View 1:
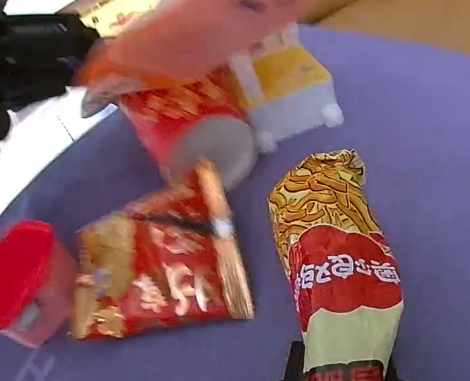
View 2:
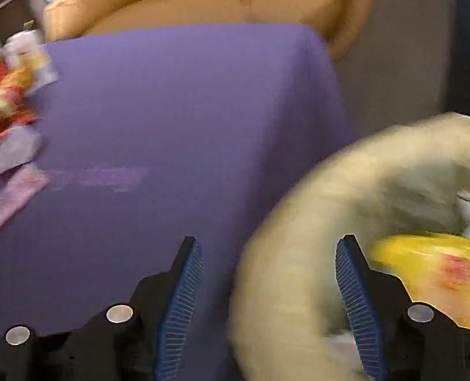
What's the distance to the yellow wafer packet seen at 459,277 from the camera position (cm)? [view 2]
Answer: Somewhere near 16.3 cm.
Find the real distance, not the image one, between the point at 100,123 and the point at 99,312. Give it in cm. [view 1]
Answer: ~22.5 cm
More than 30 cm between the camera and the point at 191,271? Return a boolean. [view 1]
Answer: False
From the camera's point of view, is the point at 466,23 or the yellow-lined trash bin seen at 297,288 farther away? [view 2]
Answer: That would be the point at 466,23.
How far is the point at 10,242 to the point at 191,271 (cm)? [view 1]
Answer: The distance is about 13.2 cm.
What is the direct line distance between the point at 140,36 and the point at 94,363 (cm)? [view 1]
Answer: approx 15.4 cm
